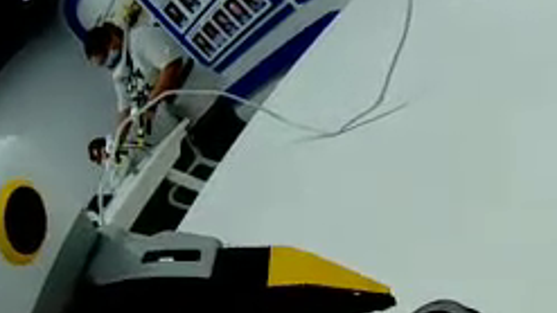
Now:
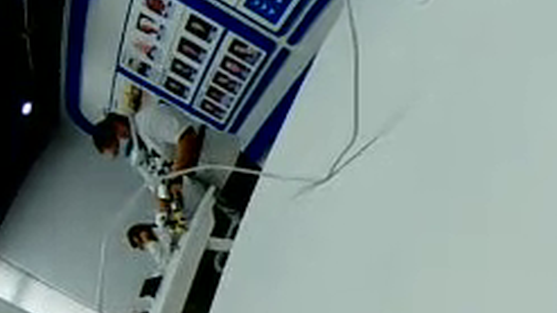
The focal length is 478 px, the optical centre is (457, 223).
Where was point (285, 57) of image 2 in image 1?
[288, 13]
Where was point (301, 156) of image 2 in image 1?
[312, 106]
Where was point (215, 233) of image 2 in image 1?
[177, 165]
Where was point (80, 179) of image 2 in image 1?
[57, 78]
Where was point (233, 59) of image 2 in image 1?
[238, 1]
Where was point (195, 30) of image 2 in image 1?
out of view
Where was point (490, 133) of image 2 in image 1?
[517, 128]
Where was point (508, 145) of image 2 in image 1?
[532, 140]
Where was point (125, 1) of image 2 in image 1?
out of view
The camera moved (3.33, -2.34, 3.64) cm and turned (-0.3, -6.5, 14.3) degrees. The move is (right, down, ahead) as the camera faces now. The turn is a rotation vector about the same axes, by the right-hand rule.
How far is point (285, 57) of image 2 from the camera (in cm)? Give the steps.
Match in image 1: (288, 13)
Lens distortion: too large to triangulate
Depth by eye ≈ 271.5 cm
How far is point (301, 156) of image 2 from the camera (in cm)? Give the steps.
Match in image 1: (312, 106)
Lens distortion: too large to triangulate
Depth by eye ≈ 55.1 cm
